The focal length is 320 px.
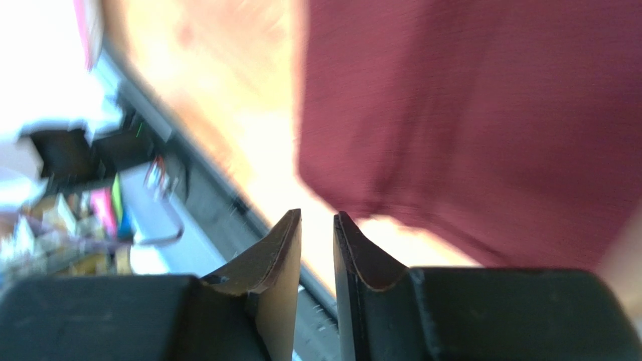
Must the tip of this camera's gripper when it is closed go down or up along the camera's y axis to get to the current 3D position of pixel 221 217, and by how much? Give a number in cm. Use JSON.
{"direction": "down", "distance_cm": 2.9}

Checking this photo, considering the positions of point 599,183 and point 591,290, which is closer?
point 591,290

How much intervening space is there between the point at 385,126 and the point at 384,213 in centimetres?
5.4

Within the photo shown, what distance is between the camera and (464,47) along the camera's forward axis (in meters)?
0.131

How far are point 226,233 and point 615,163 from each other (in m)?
0.366

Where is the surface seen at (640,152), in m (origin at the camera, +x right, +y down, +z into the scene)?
(0.107, -0.009, 0.106)

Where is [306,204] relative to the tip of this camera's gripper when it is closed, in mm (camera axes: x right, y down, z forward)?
(-8, 3, 107)

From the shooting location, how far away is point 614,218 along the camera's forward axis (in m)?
0.118

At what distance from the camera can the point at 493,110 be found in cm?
13.3

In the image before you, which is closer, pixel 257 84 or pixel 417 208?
pixel 417 208

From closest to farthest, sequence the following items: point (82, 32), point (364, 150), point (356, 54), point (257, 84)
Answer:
point (356, 54) < point (364, 150) < point (257, 84) < point (82, 32)

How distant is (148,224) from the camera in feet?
2.278

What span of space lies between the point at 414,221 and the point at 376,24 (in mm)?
106

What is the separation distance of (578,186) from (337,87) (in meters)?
0.122

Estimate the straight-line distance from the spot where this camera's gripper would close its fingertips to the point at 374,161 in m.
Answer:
0.057

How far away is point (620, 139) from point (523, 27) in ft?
0.165

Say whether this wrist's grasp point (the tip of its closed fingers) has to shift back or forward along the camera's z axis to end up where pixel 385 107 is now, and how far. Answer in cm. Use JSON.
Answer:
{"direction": "forward", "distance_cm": 2.0}

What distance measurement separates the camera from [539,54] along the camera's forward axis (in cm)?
11.4

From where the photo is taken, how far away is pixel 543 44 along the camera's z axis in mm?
113

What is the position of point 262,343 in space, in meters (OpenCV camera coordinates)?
(-0.011, 0.032, 0.063)

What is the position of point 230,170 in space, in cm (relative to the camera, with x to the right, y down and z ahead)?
(-8.8, -0.9, 32.9)

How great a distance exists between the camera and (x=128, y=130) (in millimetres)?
436

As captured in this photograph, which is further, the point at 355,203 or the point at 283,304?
the point at 355,203

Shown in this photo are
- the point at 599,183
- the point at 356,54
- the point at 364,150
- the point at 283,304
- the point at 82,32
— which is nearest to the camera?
the point at 283,304

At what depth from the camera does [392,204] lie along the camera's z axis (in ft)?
0.617

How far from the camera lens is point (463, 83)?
0.449 feet

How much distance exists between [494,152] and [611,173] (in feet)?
0.128
